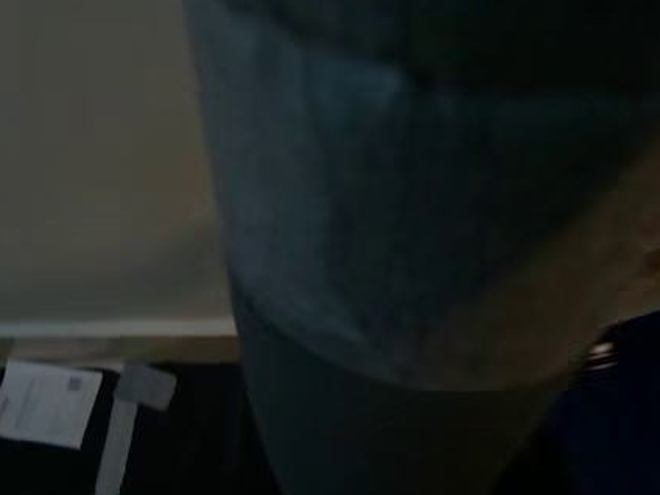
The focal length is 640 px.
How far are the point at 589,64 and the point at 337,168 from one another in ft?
0.054

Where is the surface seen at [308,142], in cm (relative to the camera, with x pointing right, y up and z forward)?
(-0.1, 0.7, 4.2)

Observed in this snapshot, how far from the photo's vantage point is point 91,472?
1.750 feet

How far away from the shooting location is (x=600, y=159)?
0.041 m

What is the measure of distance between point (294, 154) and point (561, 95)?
1.7 centimetres

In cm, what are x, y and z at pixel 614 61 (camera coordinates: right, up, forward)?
(1.7, 1.1, 3.7)

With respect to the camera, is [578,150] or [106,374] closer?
[578,150]

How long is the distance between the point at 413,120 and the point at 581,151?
0.036 ft

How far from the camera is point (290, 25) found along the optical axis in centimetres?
4.0

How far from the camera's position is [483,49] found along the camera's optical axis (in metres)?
0.037

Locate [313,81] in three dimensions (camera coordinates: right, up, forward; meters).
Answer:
(-0.001, 0.010, 0.040)

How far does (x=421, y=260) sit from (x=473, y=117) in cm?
1.0

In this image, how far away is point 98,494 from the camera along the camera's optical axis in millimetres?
523

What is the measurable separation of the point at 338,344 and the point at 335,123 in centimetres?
1.8

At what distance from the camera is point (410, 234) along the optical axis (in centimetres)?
4.3

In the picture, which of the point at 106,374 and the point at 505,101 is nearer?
the point at 505,101

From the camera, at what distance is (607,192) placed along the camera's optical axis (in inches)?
1.66

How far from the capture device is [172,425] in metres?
0.550

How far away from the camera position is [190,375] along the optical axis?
0.573 metres
